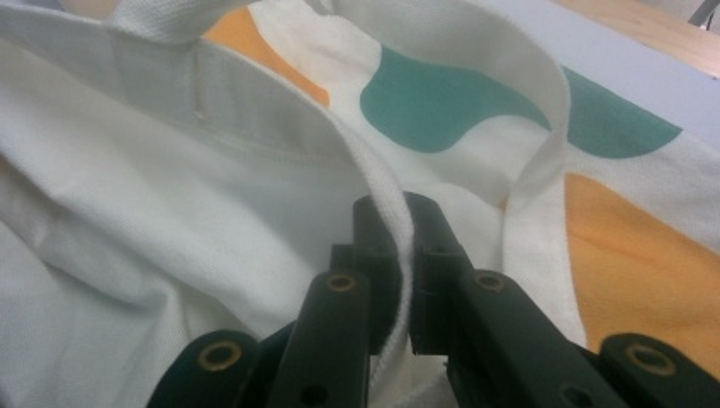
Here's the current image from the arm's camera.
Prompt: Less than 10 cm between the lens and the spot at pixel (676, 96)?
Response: no

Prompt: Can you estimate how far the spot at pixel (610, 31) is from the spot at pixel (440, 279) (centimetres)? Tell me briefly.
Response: About 31.0 cm, straight-line.

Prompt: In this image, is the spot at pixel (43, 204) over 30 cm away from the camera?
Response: no

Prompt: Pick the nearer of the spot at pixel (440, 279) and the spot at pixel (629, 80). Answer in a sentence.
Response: The spot at pixel (440, 279) is closer to the camera.

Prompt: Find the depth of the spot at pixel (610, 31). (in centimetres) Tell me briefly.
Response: Maybe 28.2 cm.

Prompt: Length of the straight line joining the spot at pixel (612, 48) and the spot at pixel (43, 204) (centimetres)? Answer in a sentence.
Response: My estimate is 34.7 cm.

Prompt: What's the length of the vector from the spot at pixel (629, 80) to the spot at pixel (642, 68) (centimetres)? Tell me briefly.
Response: approx 1.9 cm

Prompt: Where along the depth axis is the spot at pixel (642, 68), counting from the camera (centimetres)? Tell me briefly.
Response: About 25.7 cm from the camera.

